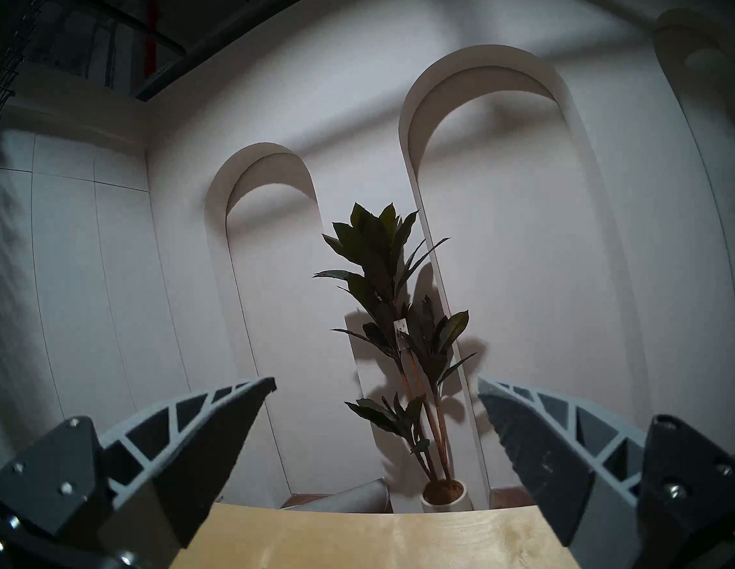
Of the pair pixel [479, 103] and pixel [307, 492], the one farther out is pixel [307, 492].
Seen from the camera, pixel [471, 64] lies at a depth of 1.5 metres.
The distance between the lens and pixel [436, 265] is 1.6 metres.
